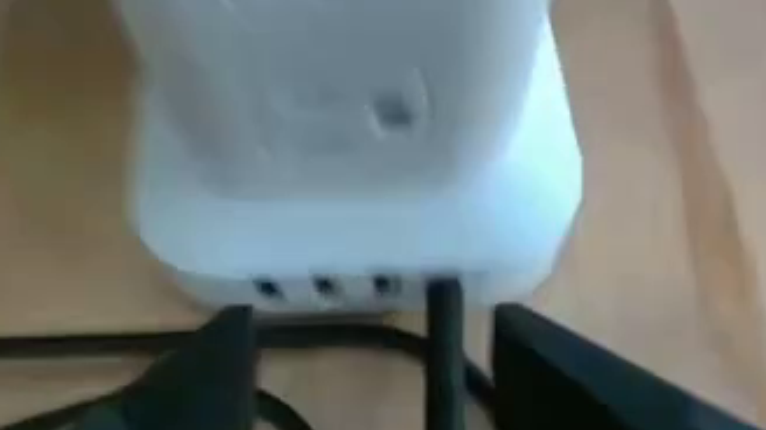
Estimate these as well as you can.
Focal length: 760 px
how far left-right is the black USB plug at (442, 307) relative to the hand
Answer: 0.012 metres right.
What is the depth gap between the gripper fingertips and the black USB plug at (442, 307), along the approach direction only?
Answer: 0.017 metres.
